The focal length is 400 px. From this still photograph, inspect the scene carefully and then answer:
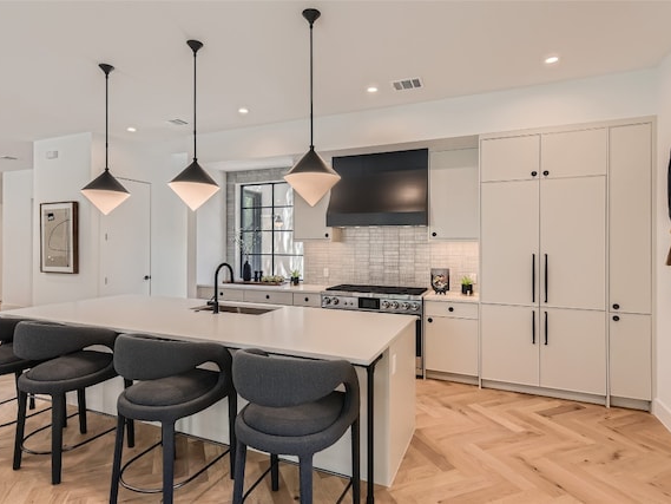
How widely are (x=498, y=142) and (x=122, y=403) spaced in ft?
12.1

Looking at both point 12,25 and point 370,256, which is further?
point 370,256

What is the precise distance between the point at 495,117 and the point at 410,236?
159 cm

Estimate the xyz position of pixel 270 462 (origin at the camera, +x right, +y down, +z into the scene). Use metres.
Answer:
(-0.40, 1.31, 2.45)

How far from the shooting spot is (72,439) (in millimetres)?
2770

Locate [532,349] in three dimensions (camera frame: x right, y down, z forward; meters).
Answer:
(1.81, 0.90, 3.70)

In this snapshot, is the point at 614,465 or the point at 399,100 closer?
the point at 614,465

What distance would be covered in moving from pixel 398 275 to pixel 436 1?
3049mm

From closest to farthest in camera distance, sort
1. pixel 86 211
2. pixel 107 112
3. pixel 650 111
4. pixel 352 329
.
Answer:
pixel 352 329 → pixel 650 111 → pixel 107 112 → pixel 86 211

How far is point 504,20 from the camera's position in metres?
2.61

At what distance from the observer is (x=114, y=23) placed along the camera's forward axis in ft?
8.46

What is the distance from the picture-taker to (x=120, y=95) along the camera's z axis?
3842 mm

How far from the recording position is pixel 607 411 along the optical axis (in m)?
3.41

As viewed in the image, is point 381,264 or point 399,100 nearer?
point 399,100

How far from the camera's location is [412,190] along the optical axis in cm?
434

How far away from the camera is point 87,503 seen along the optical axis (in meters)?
2.09

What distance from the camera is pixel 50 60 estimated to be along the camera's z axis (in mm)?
3113

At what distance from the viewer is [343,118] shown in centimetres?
441

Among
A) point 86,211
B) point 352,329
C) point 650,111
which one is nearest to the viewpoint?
point 352,329

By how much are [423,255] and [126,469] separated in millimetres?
3540

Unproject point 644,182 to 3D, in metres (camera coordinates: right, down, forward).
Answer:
(2.54, -0.57, 3.35)

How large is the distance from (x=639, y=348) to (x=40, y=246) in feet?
23.1

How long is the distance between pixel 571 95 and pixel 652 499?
307 cm
